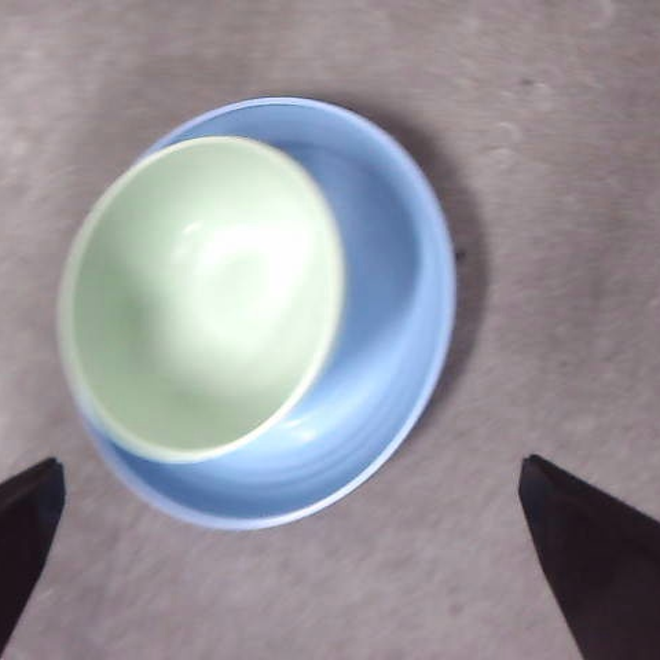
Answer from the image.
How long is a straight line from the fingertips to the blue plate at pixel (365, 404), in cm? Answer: From the end effector fingertips to the blue plate at pixel (365, 404) it is 16.2 centimeters.
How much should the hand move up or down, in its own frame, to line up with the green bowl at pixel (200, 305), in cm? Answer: For the arm to point straight at the green bowl at pixel (200, 305), its up/down shift in the gripper's own frame is 3.3 centimeters down.
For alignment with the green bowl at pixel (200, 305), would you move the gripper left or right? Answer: The lateral correction needed for the green bowl at pixel (200, 305) is to the left.
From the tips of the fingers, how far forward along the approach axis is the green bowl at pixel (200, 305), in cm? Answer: For the fingertips to be even with the green bowl at pixel (200, 305), the arm must advance 19.9 centimeters.
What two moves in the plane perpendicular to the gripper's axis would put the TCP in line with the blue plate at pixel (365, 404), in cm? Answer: In gripper coordinates, pointing the fingers straight at the blue plate at pixel (365, 404) calls for a shift of 3.3 centimeters right and 6.2 centimeters down.
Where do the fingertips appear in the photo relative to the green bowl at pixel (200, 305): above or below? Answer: In the photo, the fingertips are below the green bowl at pixel (200, 305).
